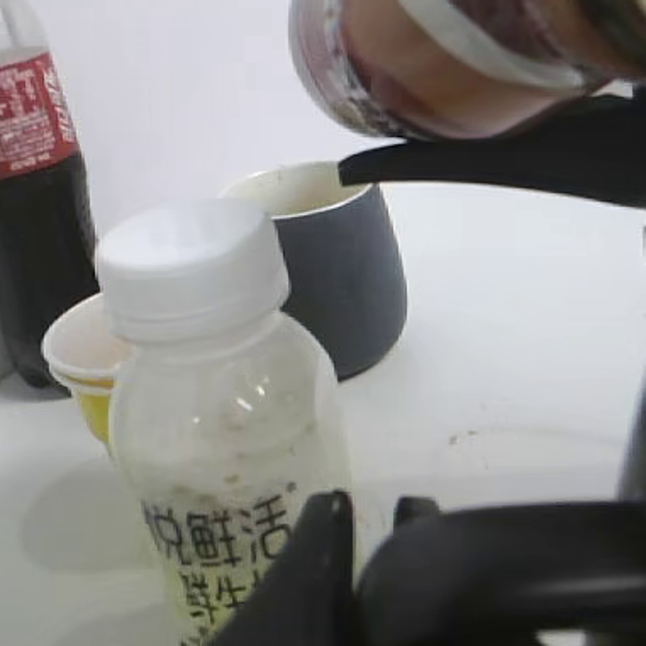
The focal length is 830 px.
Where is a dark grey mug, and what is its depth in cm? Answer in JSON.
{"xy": [338, 267], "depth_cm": 37.8}
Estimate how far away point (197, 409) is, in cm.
18.3
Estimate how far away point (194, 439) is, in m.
0.183
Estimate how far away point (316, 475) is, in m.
0.195
